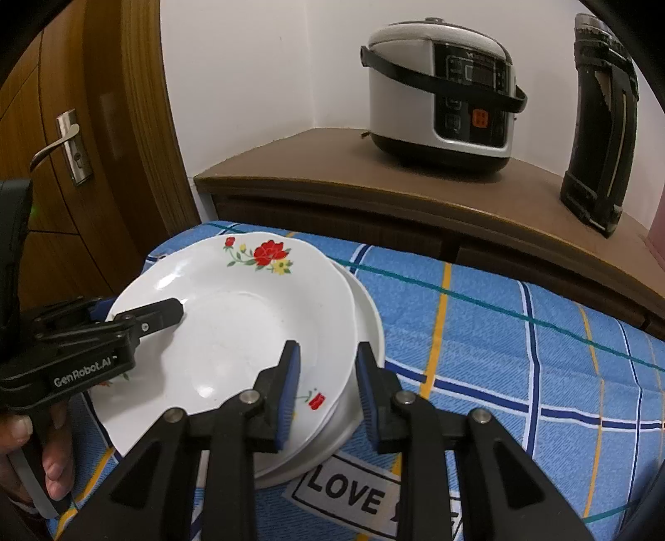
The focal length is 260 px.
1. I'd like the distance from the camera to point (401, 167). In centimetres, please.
It's 28.8 centimetres away.
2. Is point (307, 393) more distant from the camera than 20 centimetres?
no
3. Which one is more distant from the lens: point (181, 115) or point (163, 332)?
My answer is point (181, 115).
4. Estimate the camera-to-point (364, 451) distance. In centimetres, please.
Looks like 11.0 centimetres.
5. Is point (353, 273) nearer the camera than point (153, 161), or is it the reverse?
That's point (353, 273).
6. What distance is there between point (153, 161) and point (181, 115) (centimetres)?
My estimate is 8.4 centimetres.
